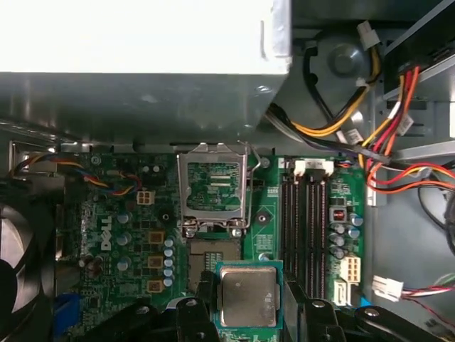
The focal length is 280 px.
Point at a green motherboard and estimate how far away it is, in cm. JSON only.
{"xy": [130, 233], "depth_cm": 21.7}
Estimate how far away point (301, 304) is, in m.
0.11
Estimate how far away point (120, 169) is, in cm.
21.8
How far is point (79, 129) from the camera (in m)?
0.17
